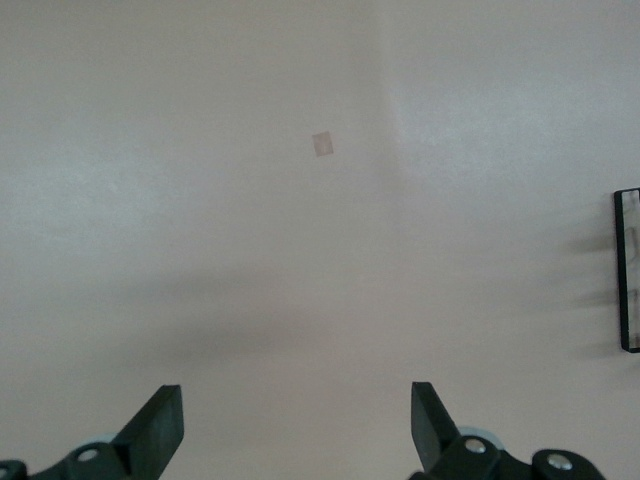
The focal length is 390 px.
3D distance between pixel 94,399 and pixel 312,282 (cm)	36.7
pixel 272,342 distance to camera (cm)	54.8
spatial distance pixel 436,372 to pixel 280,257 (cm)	27.4
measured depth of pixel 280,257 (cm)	53.5
